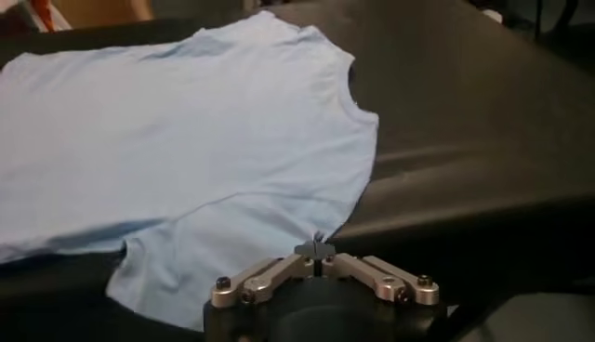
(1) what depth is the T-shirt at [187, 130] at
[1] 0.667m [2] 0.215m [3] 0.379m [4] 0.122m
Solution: 3
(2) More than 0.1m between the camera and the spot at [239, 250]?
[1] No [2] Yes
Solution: 2
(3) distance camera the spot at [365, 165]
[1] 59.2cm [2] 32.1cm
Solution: 2
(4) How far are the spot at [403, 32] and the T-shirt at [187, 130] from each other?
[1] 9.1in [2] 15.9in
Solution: 2
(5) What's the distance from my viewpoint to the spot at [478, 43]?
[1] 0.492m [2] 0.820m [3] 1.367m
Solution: 1
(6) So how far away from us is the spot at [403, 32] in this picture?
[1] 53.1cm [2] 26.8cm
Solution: 1
